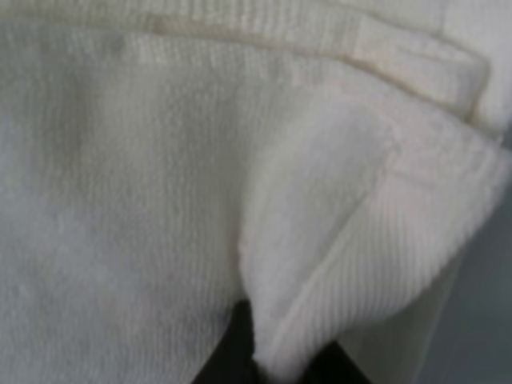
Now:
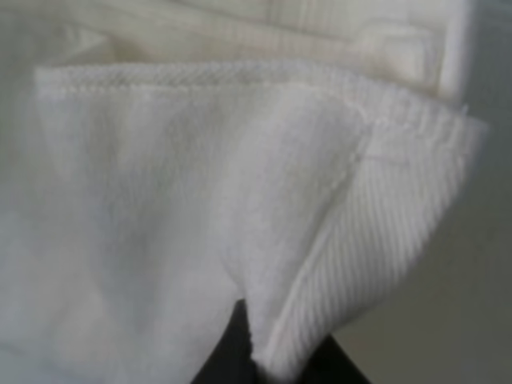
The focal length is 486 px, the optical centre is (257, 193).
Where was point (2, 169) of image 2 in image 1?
out of view
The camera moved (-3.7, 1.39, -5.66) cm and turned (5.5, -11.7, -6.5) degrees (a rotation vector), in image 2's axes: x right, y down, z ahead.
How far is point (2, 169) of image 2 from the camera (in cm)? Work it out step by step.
In image 1: out of view, so can't triangulate
Depth ≈ 19.4 cm
